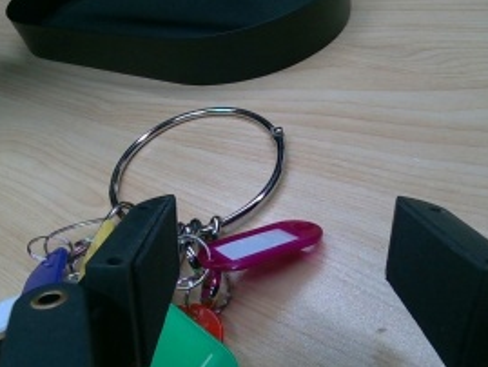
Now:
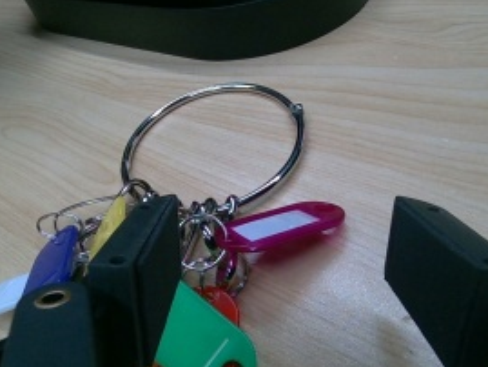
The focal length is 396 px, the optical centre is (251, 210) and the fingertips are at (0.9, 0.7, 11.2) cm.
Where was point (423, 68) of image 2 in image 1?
[396, 91]
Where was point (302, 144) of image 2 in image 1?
[282, 165]
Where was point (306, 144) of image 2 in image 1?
[286, 166]
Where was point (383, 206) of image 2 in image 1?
[359, 223]
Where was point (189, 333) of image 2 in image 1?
[175, 349]
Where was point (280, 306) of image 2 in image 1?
[261, 321]
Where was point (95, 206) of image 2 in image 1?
[84, 228]
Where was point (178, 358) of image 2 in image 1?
out of view
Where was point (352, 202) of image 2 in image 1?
[330, 220]
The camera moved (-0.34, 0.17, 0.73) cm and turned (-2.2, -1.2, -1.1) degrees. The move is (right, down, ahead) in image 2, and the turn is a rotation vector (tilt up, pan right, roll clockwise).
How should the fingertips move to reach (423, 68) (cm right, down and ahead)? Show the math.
In image 1: (396, 91)
Lens distortion: small
With the camera's turn undone = (396, 91) rotated by (2.2, 1.2, 1.1) degrees = (410, 76)
Disparity in x = 410 − 423 = -13 px
Pixels from centre = 410 − 251 = 159 px
Depth = (focal length × move right − pixels from centre × move ahead) ÷ disparity = (396 × (-0.34) − 159 × 0.73) ÷ (-13) = (-134.64 − 116.07) ÷ (-13) = -250.71 ÷ (-13) = 19.3 cm
Right of the camera = (x − centre x) × depth ÷ focal length = (423 − 251) × 19.3 ÷ 396 = 8.4 cm
Down from the camera = (y − centre y) × depth ÷ focal length = (68 − 210) × 19.3 ÷ 396 = -6.9 cm
From the fingertips = (right, down, depth) − fingertips = (8.4, -6.9, 19.3) − (0.9, 0.7, 11.2) = (7.5, -7.6, 8.1) cm
If I closed now, would that point be between the fingertips? no
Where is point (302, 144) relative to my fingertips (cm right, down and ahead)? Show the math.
In image 1: (282, 165)
Lens distortion: small
With the camera's turn undone = (282, 165) rotated by (2.2, 1.2, 1.1) degrees = (292, 150)
Disparity in x = 292 − 302 = -10 px
Pixels from centre = 292 − 251 = 41 px
Depth = (focal length × move right − pixels from centre × move ahead) ÷ disparity = (396 × (-0.34) − 41 × 0.73) ÷ (-10) = (-134.64 − 29.93) ÷ (-10) = -164.57 ÷ (-10) = 16.5 cm
Right of the camera = (x − centre x) × depth ÷ focal length = (302 − 251) × 16.5 ÷ 396 = 2.1 cm
Down from the camera = (y − centre y) × depth ÷ focal length = (144 − 210) × 16.5 ÷ 396 = -2.8 cm
From the fingertips = (right, down, depth) − fingertips = (2.1, -2.8, 16.5) − (0.9, 0.7, 11.2) = (1.2, -3.5, 5.3) cm
If I closed now, would that point be between the fingertips? no
